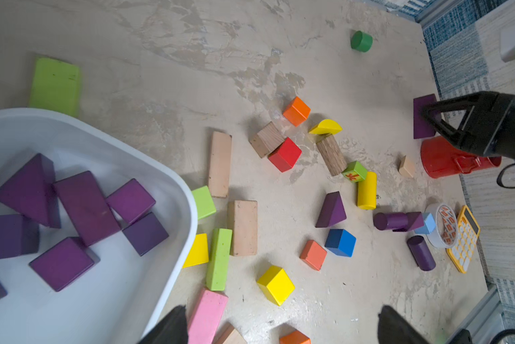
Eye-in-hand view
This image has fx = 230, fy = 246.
Should a centred tool travel away from or towards the left side of the frame to grab the purple brick seen at (96, 224)? -> towards
Placing a thin print of this photo face up on a lightbox and looking down, which side would the purple brick seen at (96, 224) appear on: left or right? -> left
To centre the dark-purple wooden cube seen at (145, 233), which direction would be productive to pan, left or right? -> left
